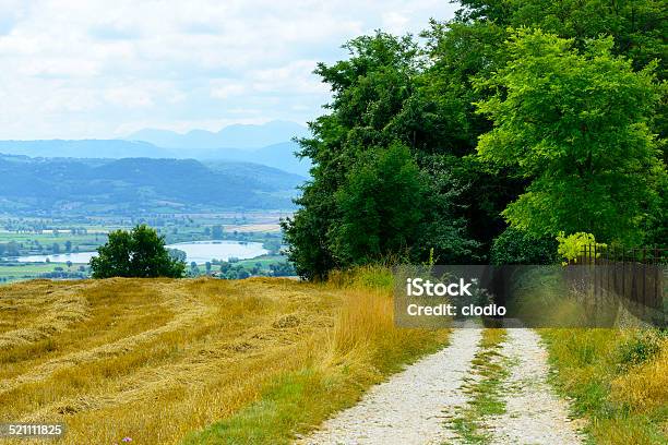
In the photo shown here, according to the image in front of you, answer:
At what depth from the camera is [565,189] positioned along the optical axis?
1219 inches

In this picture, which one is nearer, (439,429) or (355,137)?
(439,429)

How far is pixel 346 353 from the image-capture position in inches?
552

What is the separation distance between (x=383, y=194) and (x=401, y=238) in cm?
194

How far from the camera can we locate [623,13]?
41156mm

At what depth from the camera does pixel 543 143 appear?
98.4 ft

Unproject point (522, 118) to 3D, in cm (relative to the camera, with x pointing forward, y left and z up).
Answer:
(3152, -778, 431)

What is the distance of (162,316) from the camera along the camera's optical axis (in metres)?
25.7

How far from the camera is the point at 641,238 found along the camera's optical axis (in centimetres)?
3366

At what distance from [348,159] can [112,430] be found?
1042 inches

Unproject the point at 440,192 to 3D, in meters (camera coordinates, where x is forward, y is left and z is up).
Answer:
(34.69, -4.84, 1.36)

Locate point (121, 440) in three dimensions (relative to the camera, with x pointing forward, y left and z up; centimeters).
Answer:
(881, 245, -251)

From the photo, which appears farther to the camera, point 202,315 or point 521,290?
point 521,290

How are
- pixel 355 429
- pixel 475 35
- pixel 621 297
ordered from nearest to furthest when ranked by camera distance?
pixel 355 429, pixel 621 297, pixel 475 35

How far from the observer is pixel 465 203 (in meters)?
38.5

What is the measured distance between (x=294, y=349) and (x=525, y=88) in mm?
18003

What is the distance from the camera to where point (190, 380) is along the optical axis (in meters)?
14.2

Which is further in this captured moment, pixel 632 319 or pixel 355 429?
pixel 632 319

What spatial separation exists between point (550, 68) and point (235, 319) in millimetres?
16473

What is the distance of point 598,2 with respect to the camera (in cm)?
3988

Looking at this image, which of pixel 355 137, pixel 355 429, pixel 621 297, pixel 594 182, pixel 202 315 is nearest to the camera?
pixel 355 429

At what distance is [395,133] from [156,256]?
36.3 m

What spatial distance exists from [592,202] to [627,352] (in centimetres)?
1955
